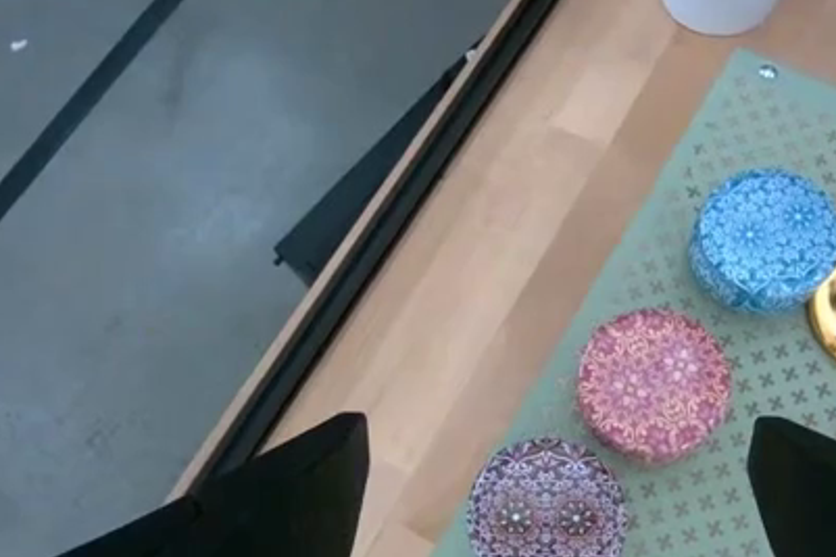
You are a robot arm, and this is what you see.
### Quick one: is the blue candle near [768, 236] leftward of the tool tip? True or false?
false

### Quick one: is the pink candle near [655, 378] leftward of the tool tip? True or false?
false

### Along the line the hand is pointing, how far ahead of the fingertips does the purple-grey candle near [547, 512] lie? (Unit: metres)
Something like 0.128m.

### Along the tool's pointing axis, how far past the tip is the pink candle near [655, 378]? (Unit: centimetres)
The pink candle near [655, 378] is 15.9cm ahead.

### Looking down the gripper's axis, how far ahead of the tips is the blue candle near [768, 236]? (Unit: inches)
Still 7.7in.

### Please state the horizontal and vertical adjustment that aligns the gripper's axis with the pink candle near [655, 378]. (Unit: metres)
Shift 0.056m right and 0.060m down.

